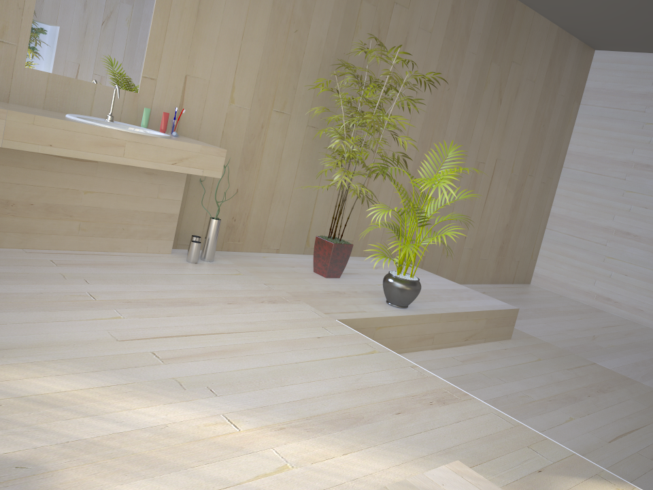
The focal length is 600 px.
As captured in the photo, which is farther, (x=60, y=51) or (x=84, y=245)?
(x=84, y=245)

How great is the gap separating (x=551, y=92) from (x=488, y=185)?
144 centimetres

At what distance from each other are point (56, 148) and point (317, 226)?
7.95ft

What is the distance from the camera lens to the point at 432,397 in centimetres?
263

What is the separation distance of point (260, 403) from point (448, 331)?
2301 mm

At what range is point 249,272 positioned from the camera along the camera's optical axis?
13.2 ft

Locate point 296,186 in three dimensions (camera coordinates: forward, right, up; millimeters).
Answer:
(4730, -233, 464)

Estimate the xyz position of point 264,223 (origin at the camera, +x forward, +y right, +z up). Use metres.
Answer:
(4.62, -0.48, 0.17)

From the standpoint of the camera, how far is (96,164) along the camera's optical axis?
3.51m

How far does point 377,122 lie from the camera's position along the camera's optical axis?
159 inches

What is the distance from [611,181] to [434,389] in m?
5.40

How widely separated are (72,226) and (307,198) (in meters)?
1.88

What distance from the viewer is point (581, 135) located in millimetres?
7339

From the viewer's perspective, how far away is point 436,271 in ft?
20.7

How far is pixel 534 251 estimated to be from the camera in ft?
25.0

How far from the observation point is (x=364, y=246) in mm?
5462

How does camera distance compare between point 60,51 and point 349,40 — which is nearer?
point 60,51

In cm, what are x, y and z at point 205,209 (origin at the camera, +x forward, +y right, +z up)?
(424, -85, 25)

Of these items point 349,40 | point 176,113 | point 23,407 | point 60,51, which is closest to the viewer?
point 23,407

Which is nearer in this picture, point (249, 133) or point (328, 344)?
point (328, 344)

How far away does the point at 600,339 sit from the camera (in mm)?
5627

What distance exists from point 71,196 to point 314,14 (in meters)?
2.17

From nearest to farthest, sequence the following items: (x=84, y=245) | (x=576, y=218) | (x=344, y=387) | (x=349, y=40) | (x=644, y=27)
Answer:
(x=344, y=387), (x=84, y=245), (x=349, y=40), (x=644, y=27), (x=576, y=218)
